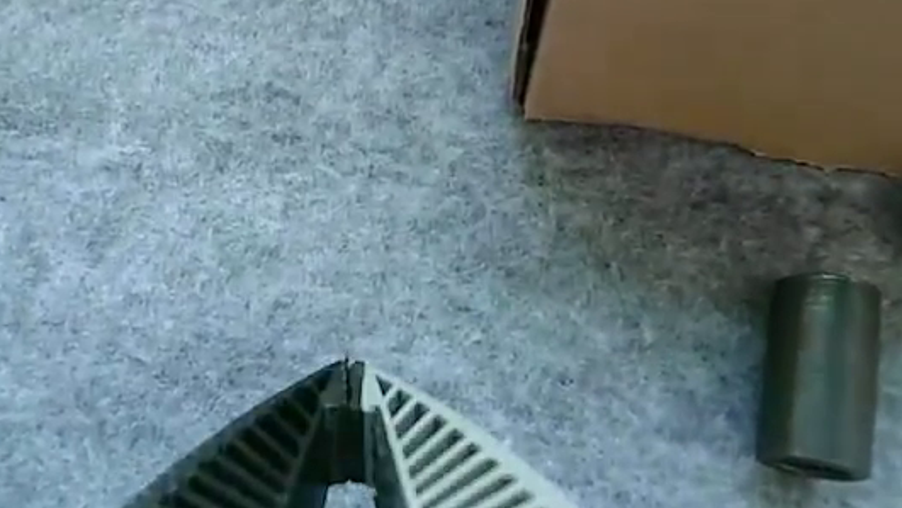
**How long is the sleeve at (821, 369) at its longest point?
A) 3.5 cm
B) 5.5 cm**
A

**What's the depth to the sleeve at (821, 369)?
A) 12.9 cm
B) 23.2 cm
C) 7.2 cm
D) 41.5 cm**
A

